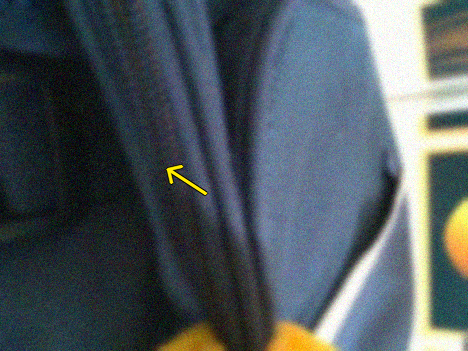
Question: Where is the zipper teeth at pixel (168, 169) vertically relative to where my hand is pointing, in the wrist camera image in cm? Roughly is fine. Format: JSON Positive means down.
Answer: {"down_cm": -5}

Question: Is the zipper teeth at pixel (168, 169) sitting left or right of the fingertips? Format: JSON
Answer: {"answer": "left"}

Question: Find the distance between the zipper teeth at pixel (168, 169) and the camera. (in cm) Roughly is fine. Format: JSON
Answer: {"answer_cm": 7}

